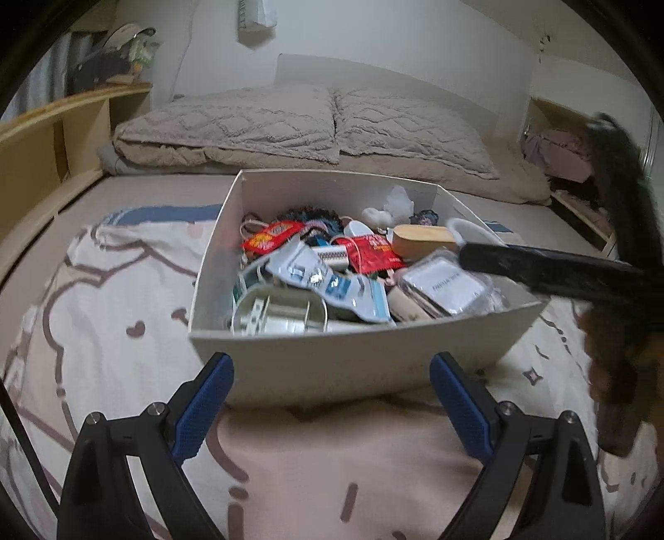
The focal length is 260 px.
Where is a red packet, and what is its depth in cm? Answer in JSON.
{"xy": [264, 242], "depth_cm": 27.4}
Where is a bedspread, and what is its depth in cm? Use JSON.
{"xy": [384, 467], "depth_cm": 16.5}
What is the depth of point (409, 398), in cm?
21.7
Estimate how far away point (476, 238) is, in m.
0.288
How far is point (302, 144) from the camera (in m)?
0.644
